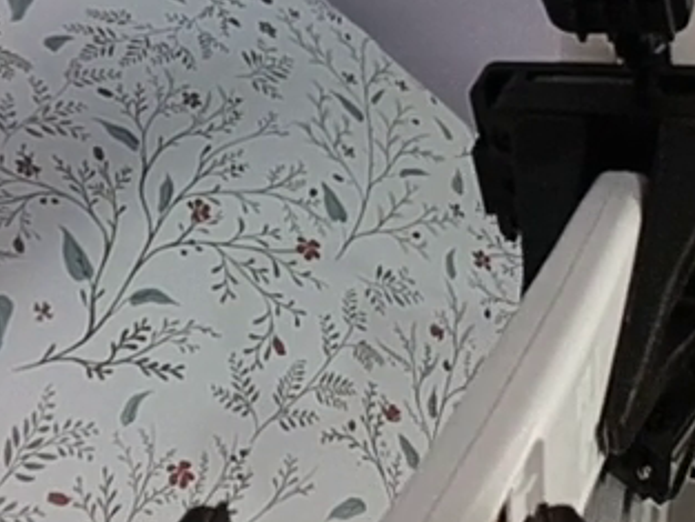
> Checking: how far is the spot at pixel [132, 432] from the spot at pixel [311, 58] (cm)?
It's about 35.7 centimetres.
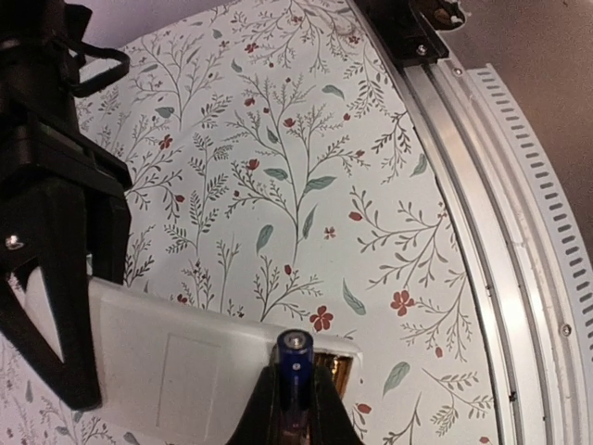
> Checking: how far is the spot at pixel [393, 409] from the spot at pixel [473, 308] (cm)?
It's about 9.8 centimetres.
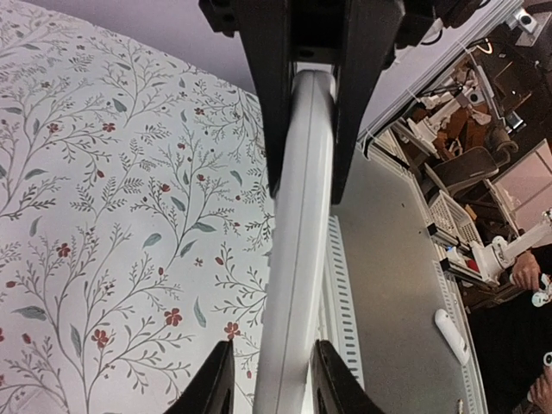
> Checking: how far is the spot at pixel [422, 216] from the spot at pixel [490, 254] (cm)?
It's about 32.8 centimetres.
